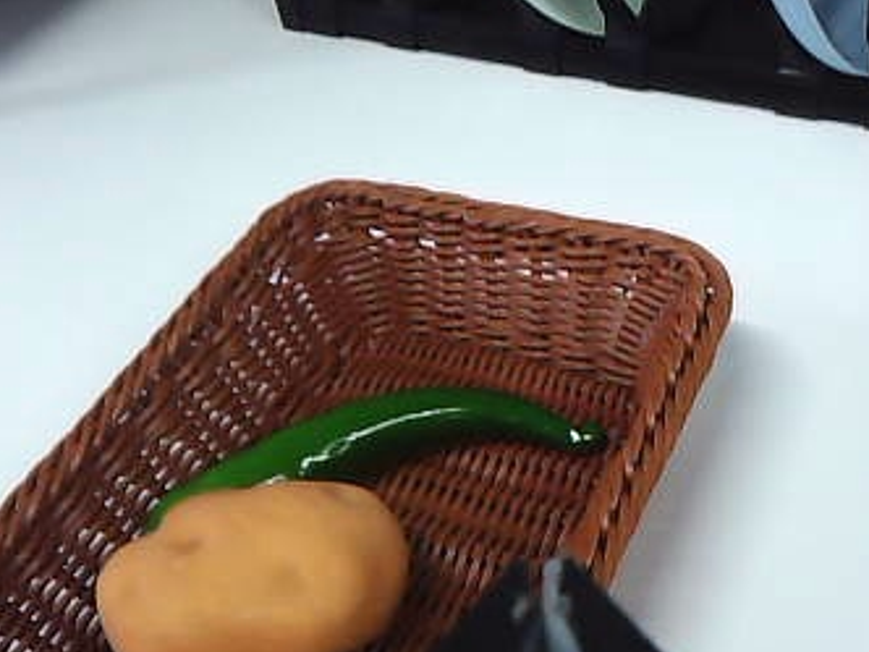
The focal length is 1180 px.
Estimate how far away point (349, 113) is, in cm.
66.9
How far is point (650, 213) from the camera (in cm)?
57.6
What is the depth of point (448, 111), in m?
0.660
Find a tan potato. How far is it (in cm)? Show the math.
Pixel: (229, 608)
Edges: (101, 614), (408, 574)
Size in the image = sqrt((408 - 101)**2 + (614 - 574)**2) = 310 px
Actual size ~ 9.2 cm
Distance from the camera = focal length * actual size / size in the image = 1180 * 9.2 / 310 = 35.0 cm
